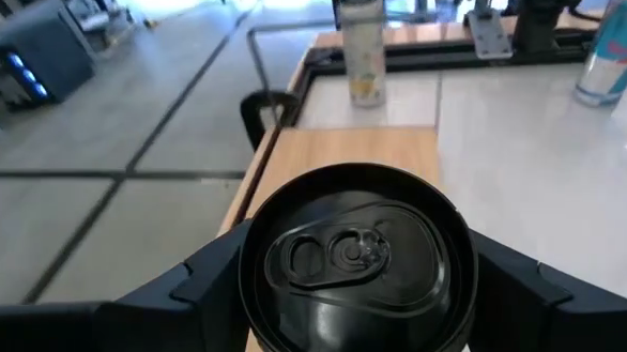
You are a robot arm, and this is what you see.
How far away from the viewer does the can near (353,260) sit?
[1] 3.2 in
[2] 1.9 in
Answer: 1
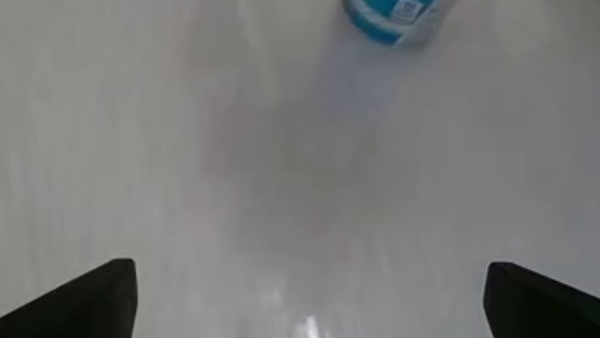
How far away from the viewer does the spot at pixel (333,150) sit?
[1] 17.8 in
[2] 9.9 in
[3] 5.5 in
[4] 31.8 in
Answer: 2
